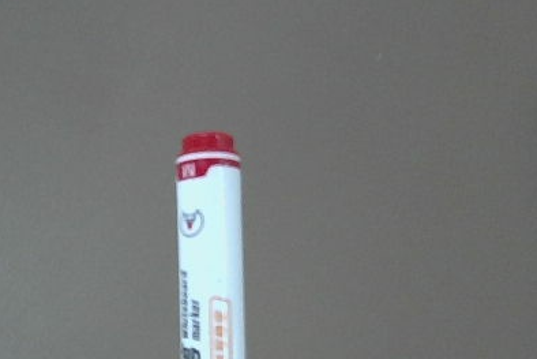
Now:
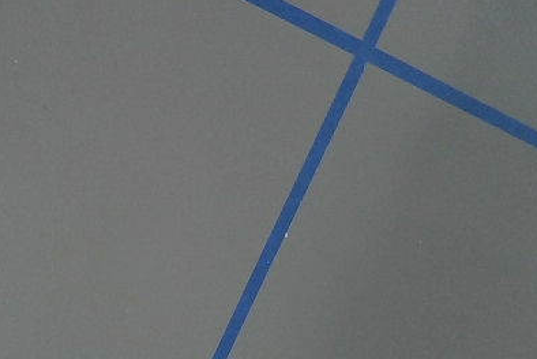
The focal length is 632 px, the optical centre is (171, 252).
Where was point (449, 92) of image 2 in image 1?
out of view
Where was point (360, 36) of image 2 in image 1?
out of view
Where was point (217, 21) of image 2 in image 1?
out of view
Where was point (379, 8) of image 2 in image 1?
out of view
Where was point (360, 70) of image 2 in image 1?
out of view
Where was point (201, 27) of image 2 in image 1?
out of view
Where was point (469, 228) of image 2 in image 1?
out of view
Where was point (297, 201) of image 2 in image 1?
out of view
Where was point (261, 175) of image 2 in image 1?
out of view
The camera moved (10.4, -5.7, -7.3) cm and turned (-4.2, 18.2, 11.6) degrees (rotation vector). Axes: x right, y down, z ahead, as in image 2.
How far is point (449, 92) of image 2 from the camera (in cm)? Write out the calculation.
Match in image 1: out of view, so can't triangulate
Depth by eye ~ 41.5 cm
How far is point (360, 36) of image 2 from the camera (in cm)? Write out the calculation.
Match in image 1: out of view, so can't triangulate
Depth by eye ~ 39.8 cm
